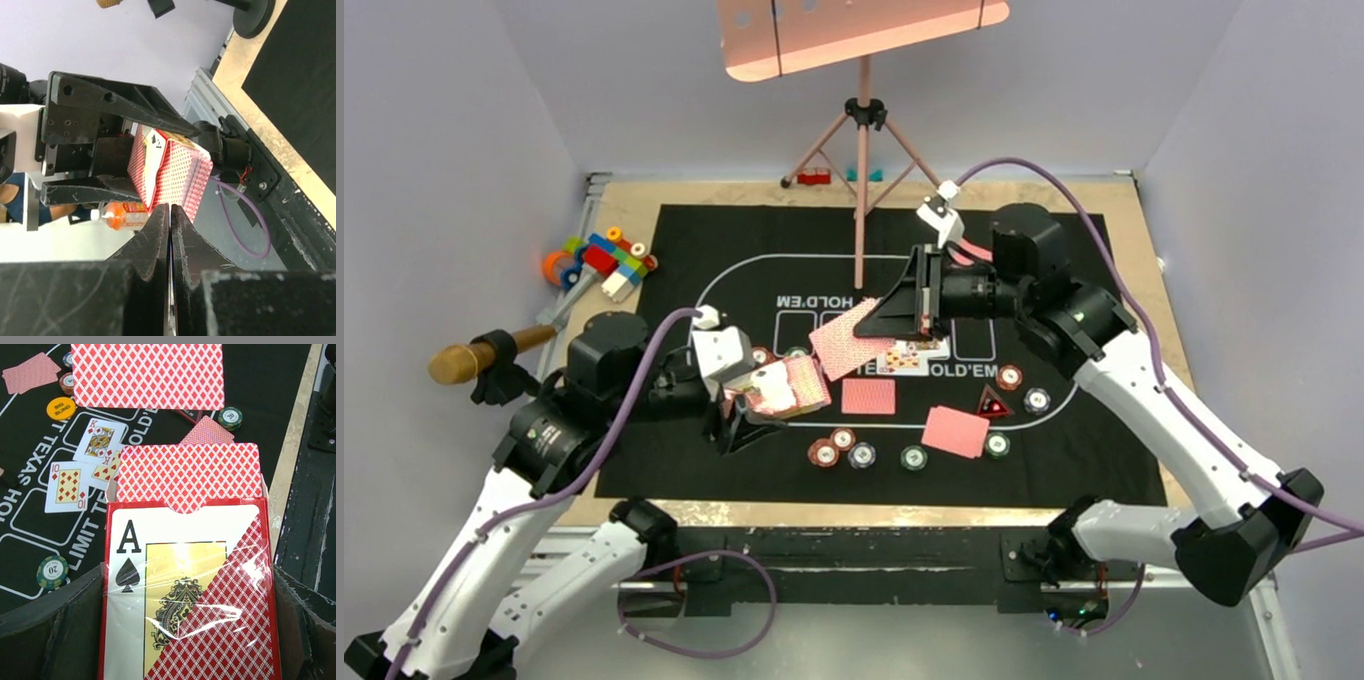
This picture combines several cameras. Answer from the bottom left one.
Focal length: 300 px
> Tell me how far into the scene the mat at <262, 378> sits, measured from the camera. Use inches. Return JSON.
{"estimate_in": 22.2}
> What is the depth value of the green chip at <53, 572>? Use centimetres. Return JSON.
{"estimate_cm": 40.0}
